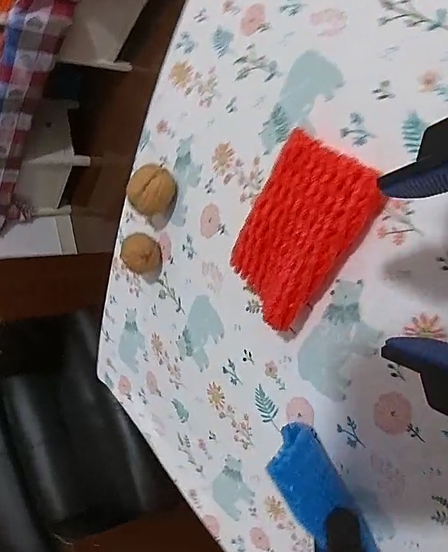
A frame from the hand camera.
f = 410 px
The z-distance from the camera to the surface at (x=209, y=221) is 277 mm.
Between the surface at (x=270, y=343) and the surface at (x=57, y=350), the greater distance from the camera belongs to the surface at (x=57, y=350).
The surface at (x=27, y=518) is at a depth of 1067 mm.
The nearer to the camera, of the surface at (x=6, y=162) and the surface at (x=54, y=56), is the surface at (x=54, y=56).
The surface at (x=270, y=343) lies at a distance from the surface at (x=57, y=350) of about 1107 mm.
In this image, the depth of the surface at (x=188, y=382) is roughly 318 mm.
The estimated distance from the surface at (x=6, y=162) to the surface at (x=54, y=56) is 547 mm.
